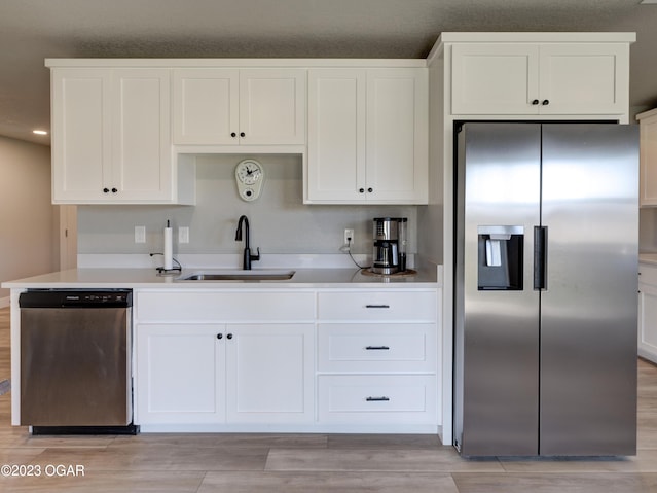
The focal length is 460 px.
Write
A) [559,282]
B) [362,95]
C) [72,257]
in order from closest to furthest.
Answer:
[559,282]
[362,95]
[72,257]

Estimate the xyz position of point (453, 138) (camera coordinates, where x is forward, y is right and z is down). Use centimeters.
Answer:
(242, 66, -57)

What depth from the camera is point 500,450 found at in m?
2.28

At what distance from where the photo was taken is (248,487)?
2.07m

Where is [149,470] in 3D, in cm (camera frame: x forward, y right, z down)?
(220, -86, 108)

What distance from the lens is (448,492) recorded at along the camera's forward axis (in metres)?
2.03

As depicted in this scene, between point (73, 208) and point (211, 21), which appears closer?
point (211, 21)

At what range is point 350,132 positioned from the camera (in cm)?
278

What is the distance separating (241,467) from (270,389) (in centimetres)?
42

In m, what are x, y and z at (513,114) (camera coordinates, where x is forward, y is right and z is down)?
(2.41, 0.97, -0.69)

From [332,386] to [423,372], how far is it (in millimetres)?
502

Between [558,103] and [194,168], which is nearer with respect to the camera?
[558,103]

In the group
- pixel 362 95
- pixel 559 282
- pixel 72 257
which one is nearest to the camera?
pixel 559 282

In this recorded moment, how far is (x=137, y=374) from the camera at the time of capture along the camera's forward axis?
8.21 feet

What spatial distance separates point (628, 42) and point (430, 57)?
40.0 inches

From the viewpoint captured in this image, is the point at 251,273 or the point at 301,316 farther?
the point at 251,273

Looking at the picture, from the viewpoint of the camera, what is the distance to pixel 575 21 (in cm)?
256

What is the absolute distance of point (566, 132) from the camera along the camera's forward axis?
2.21 meters

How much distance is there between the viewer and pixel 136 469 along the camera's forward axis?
2214 mm

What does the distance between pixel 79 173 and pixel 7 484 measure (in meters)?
1.69

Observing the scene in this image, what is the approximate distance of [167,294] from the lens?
8.18 ft

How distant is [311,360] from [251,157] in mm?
1472

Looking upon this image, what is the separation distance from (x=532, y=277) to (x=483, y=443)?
0.86 m
